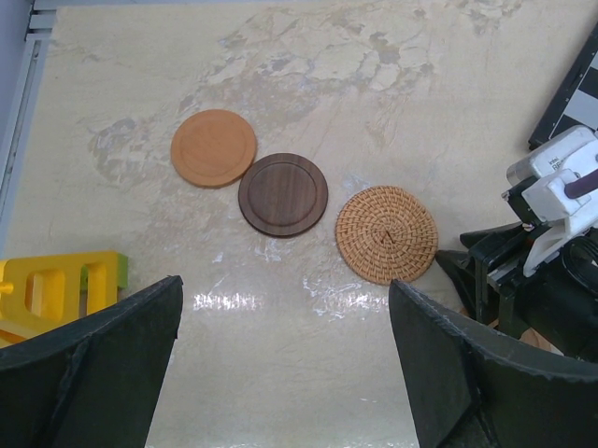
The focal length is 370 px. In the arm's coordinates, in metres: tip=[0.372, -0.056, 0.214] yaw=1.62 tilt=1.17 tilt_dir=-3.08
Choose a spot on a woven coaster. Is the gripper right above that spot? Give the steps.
Woven coaster: pixel (387, 233)
Going straight down, the gripper lands at: (300, 321)
Gap right in the picture: about 0.084 m
Gap up in the picture: about 0.082 m
Picture right, in the arm's axes = (cos(yaw), sin(yaw)) = (cos(1.62), sin(1.62)) = (-0.049, 0.999)
Picture up, in the arm's axes = (-sin(yaw), cos(yaw)) = (-0.999, -0.049)
Move = gap right * picture right + gap up * picture up = 0.084 * (-0.049, 0.999) + 0.082 * (-0.999, -0.049) = (-0.086, 0.080) m
New position = tip + move = (0.372, -0.056) + (-0.086, 0.080) = (0.286, 0.024) m
Length of the move = sqrt((-0.086)^2 + 0.080^2) = 0.117 m
Lined up (within 0.02 m)? 0.117 >= 0.02, so no
